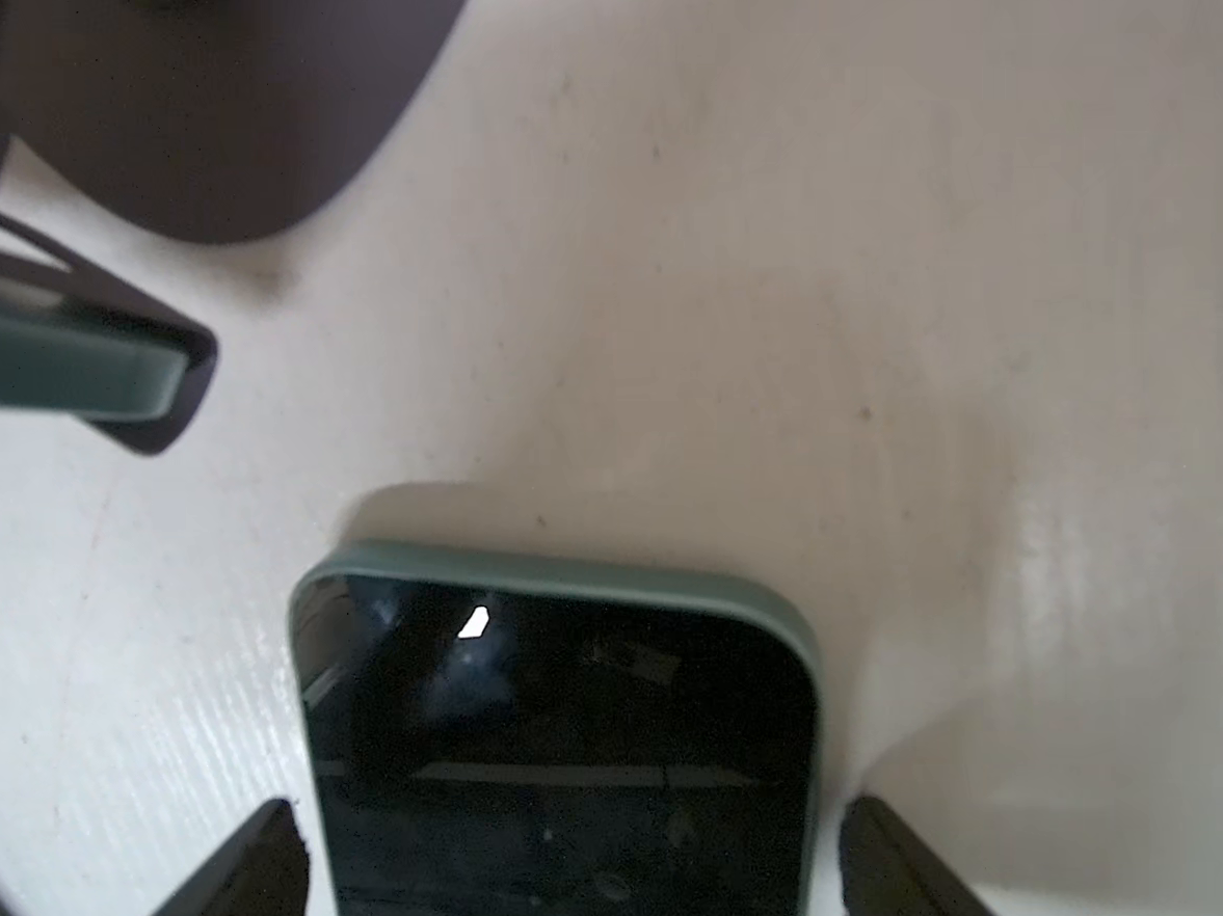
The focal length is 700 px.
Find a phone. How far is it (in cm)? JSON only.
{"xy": [561, 719], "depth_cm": 9.1}
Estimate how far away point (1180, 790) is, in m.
0.085
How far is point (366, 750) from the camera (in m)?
0.101
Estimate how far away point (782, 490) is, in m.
0.086
